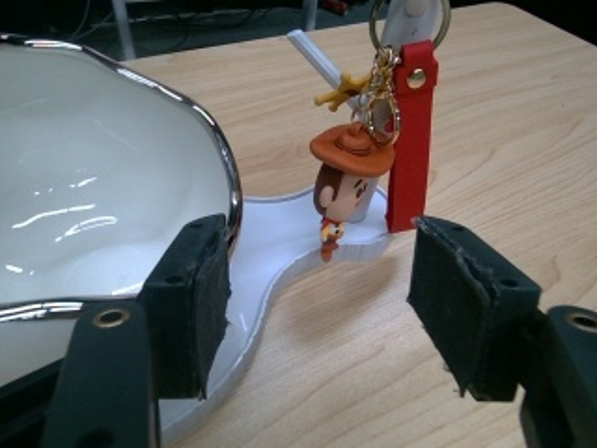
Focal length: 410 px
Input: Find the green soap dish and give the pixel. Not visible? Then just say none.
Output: none
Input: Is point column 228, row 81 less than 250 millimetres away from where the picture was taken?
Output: No.
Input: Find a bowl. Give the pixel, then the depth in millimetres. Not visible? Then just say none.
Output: column 43, row 196, 185 millimetres
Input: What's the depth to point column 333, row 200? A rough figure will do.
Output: Approx. 188 millimetres.
